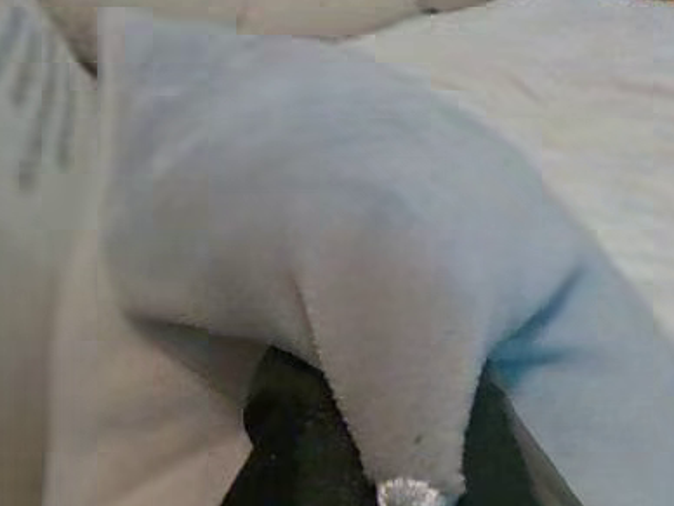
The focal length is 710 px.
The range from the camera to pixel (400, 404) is 6.4 cm.
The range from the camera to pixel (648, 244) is 51.2 cm.
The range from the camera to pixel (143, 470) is 11.9 cm.
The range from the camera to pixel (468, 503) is 5.9 cm.
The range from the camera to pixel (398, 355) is 6.6 cm.
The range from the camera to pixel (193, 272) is 10.5 cm.
